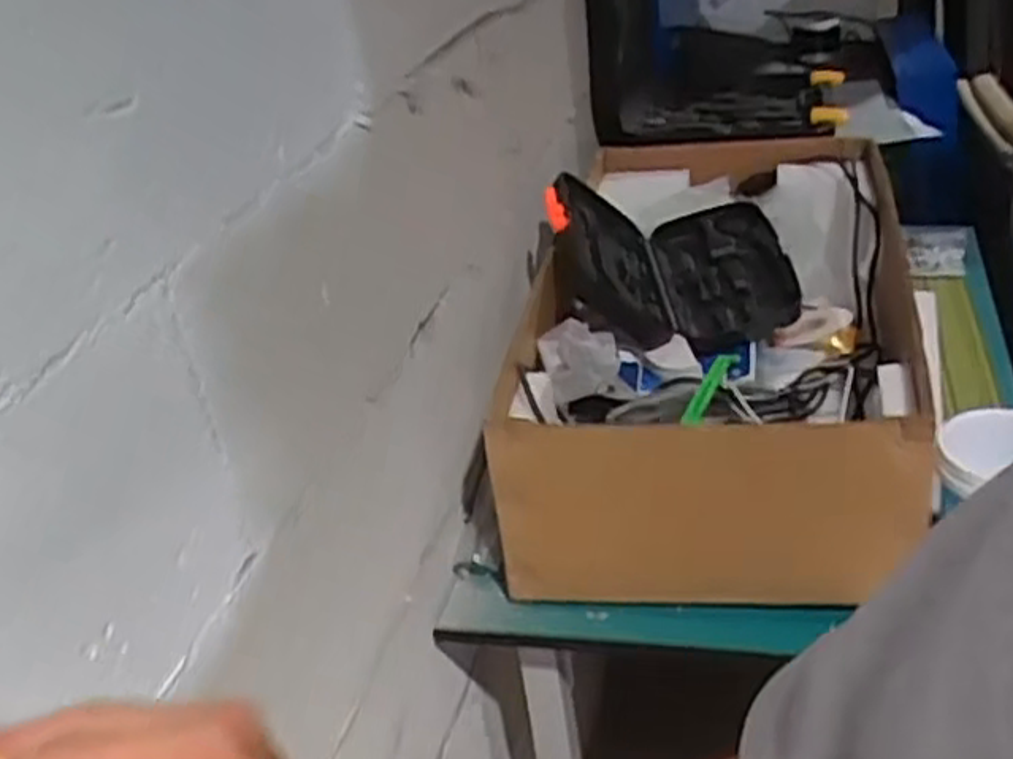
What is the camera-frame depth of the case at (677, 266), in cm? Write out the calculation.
Edge pixels: (556, 253), (801, 292)
Physical size across the view: about 28.4 cm
Size in the image = sqrt((801 - 556)^2 + (292 - 253)^2) = 248 px
Focal length: about 1050 px
Distance = focal length * physical size / size in the image = 1050 * 28.4 / 248 = 120.2 cm
